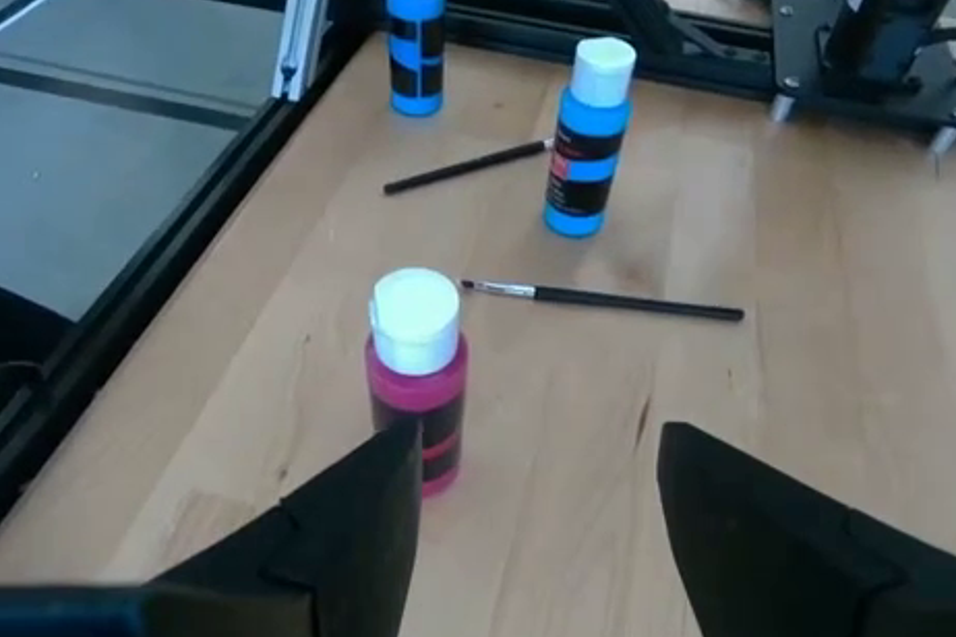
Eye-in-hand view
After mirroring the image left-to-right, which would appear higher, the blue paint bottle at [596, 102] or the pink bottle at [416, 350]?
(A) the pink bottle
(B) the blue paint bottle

B

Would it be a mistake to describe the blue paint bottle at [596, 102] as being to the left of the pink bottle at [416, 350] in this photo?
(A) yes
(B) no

A

